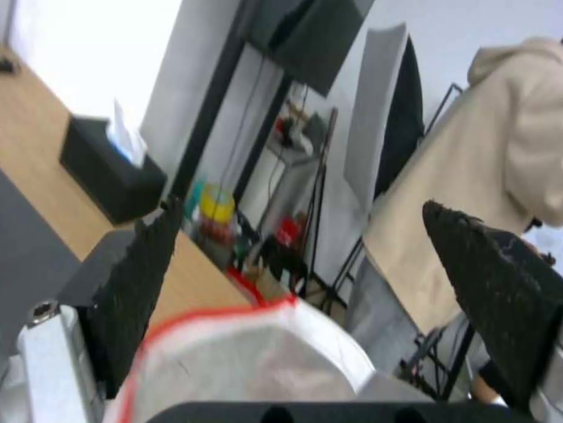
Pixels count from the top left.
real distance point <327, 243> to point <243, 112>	1.84 metres
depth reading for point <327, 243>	2.82 metres
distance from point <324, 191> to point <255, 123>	1.56 metres
